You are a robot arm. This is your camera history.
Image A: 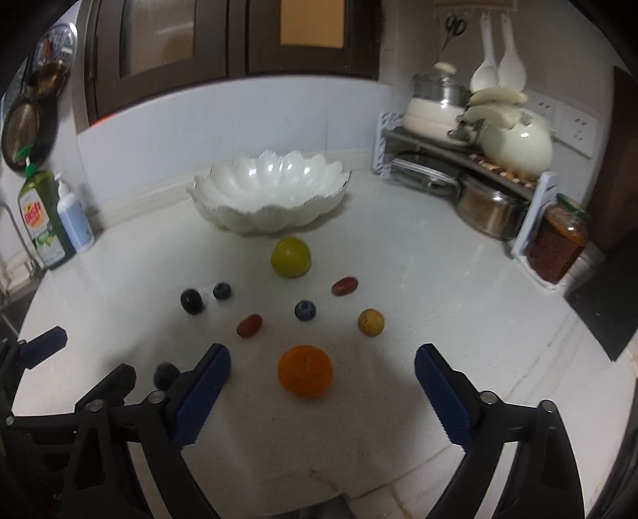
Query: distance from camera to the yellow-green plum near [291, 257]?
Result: 279 mm
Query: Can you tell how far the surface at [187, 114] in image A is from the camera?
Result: 373 mm
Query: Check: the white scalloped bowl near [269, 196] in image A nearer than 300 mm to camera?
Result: no
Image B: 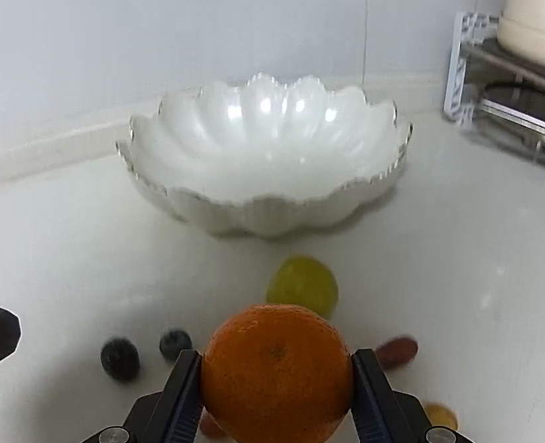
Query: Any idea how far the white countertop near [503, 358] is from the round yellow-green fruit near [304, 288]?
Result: 151 mm
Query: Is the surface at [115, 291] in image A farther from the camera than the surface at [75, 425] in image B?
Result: yes
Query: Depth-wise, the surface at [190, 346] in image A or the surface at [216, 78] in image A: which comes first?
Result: the surface at [190, 346] in image A
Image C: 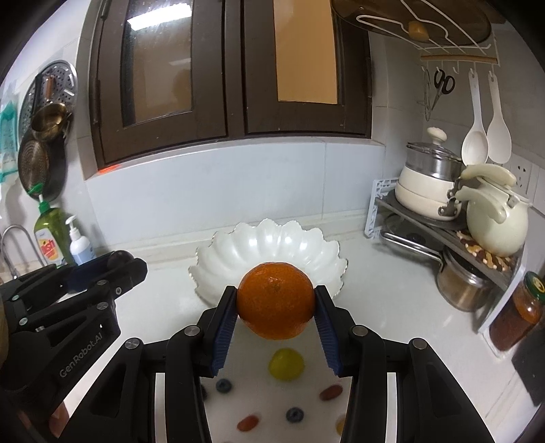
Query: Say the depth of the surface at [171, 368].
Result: 52 mm
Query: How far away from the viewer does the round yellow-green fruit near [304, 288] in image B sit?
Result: 255 mm
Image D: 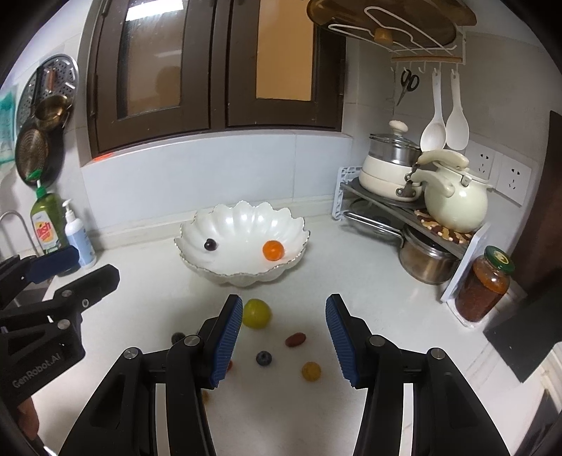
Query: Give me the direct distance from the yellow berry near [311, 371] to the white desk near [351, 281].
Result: 226 mm
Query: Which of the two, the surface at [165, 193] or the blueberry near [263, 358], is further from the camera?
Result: the surface at [165, 193]
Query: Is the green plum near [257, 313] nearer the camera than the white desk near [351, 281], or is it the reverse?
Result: the green plum
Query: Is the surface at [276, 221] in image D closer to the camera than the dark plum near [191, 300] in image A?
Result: no
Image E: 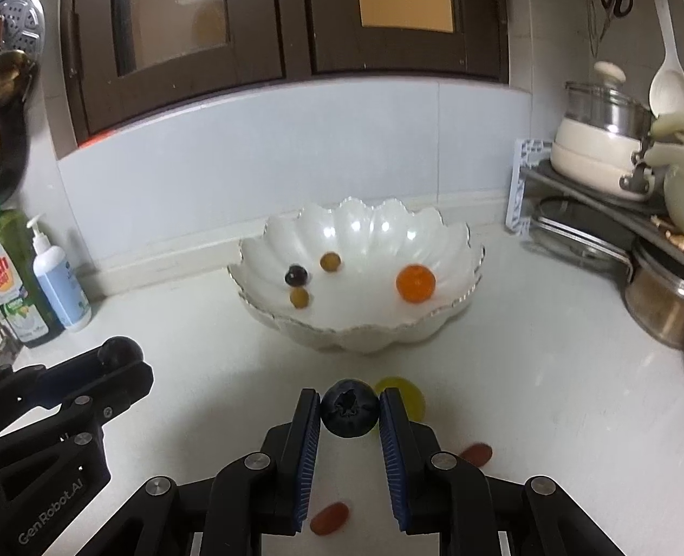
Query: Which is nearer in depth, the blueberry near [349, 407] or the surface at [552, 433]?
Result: the blueberry near [349, 407]
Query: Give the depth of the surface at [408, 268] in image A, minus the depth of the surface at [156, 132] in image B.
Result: -117 mm
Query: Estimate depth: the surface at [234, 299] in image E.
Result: 429 mm
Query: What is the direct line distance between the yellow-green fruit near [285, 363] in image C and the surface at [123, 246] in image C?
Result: 488 mm
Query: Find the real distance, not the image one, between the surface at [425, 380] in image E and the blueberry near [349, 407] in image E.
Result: 201 mm
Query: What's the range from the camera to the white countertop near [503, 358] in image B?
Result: 242 mm
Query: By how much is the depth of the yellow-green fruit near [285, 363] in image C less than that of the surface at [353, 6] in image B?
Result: 256 mm
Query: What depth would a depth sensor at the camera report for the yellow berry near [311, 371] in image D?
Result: 250 mm
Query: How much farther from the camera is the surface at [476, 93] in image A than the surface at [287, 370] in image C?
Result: 78 mm
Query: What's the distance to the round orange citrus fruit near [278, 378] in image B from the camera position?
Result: 97 mm
